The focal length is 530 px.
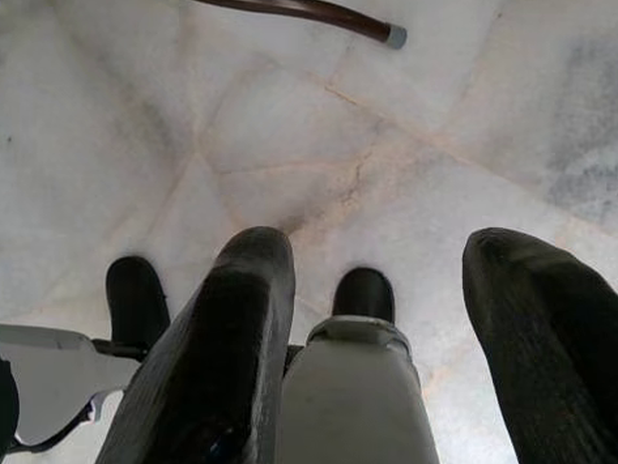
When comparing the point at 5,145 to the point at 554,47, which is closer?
the point at 554,47

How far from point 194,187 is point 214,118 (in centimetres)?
9.2

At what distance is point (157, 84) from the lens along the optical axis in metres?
0.673

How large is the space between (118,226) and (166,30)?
0.262 metres

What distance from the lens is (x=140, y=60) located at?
2.223ft

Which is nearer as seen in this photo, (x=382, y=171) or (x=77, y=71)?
(x=382, y=171)

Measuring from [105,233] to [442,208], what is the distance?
42.7 centimetres

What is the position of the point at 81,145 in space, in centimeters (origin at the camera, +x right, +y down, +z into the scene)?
(-30.1, -11.4, 69.0)

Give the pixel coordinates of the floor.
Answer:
(502, 72)

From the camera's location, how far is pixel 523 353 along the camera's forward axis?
0.074m

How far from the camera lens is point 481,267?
93mm

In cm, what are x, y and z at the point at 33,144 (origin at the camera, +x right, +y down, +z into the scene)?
(-37.2, -11.8, 70.2)

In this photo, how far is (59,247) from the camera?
69.3 cm

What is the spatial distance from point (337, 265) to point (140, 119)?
0.318m

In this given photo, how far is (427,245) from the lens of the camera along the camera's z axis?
2.036 feet

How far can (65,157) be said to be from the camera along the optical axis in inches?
27.29

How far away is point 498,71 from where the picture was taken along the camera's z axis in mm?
613

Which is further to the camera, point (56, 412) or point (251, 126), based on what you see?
point (251, 126)
